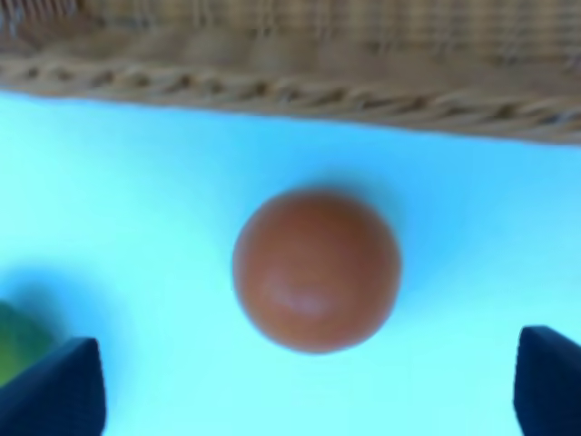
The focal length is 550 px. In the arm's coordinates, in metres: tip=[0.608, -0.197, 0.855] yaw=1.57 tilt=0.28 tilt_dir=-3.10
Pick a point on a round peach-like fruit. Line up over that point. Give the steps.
Round peach-like fruit: at (317, 269)
Going straight down, the gripper lands at: (305, 286)
Offset right in the image ≈ 0.004 m
Offset up in the image ≈ 0.006 m
Image right, in the arm's axes = (cos(yaw), sin(yaw)) = (cos(1.57), sin(1.57)) = (0.001, 1.000)
Image up, in the arm's axes = (-sin(yaw), cos(yaw)) = (-1.000, 0.001)
Move = offset right * image right + offset up * image up = 0.004 * (0.001, 1.000) + 0.006 * (-1.000, 0.001) = (-0.006, 0.004) m
Target = tip + move = (0.608, -0.197) + (-0.006, 0.004) = (0.602, -0.193) m
Distance to move = sqrt((-0.006)^2 + 0.004^2) = 0.007 m
Lined up before moving (within 0.02 m)? 0.007 < 0.02, so yes
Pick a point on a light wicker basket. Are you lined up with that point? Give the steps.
Light wicker basket: at (290, 86)
Going straight down, the gripper lands at: (305, 286)
Offset right in the image ≈ -0.005 m
Offset up in the image ≈ 0.066 m
Image right, in the arm's axes = (cos(yaw), sin(yaw)) = (cos(1.57), sin(1.57)) = (0.001, 1.000)
Image up, in the arm's axes = (-sin(yaw), cos(yaw)) = (-1.000, 0.001)
Move = offset right * image right + offset up * image up = -0.005 * (0.001, 1.000) + 0.066 * (-1.000, 0.001) = (-0.066, -0.005) m
Target = tip + move = (0.608, -0.197) + (-0.066, -0.005) = (0.542, -0.202) m
Distance to move = sqrt((-0.066)^2 + (-0.005)^2) = 0.066 m
Lined up (within 0.02 m)? 0.066 >= 0.02, so no
